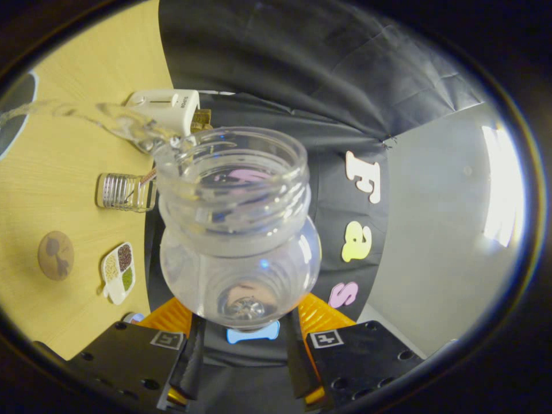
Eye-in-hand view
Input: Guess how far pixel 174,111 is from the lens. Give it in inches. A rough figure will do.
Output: about 11 in
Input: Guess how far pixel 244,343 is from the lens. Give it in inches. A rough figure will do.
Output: about 27 in
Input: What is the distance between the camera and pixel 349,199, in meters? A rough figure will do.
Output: about 1.01 m
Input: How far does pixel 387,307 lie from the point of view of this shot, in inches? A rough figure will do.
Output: about 42 in
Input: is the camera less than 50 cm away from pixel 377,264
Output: no
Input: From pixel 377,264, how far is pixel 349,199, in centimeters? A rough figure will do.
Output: about 58 cm
